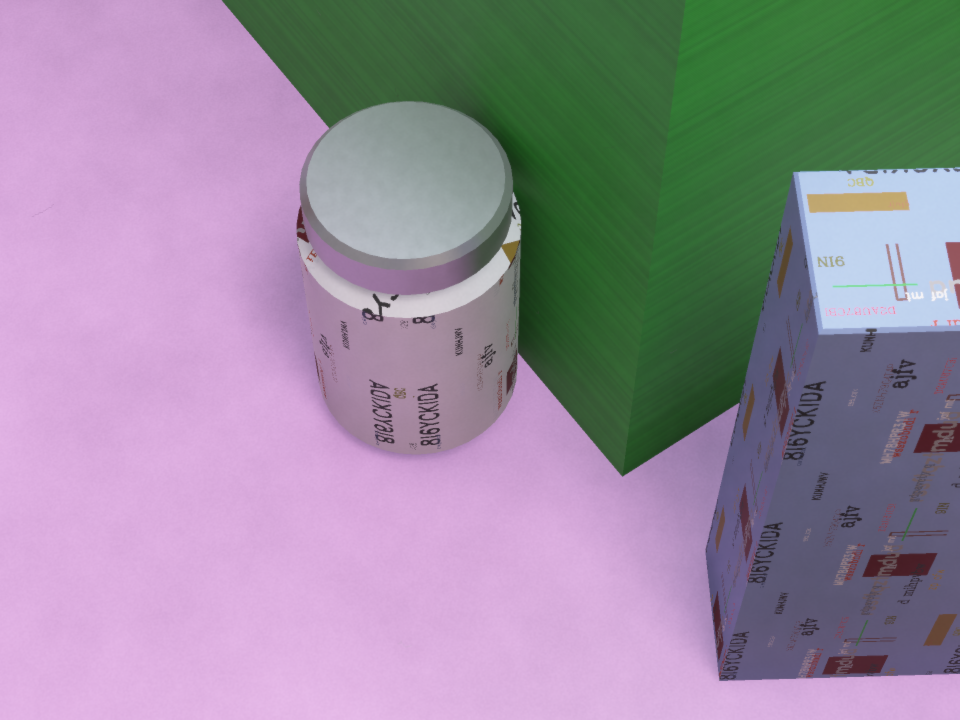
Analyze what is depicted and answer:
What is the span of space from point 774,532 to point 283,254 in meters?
0.216

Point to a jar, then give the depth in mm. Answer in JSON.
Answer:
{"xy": [411, 275], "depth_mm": 450}

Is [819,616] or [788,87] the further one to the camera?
[819,616]

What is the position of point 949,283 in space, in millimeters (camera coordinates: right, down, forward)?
(92, -15, 348)

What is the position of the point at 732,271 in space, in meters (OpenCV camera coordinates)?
(0.066, -0.023, 0.466)

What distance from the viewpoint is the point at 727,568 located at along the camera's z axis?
469 mm

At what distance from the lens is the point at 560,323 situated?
0.505 metres

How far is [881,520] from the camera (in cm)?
41.0

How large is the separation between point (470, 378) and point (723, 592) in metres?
0.091

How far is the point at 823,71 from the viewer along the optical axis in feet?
1.360

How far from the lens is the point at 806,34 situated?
39.7cm

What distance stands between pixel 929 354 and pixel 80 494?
0.891 feet

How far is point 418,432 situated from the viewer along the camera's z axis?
1.678 feet

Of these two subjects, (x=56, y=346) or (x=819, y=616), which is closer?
(x=819, y=616)

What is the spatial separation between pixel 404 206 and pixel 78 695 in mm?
163

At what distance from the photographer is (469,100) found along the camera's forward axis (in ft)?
1.573

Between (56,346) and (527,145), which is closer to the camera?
(527,145)

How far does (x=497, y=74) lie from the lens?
455 millimetres
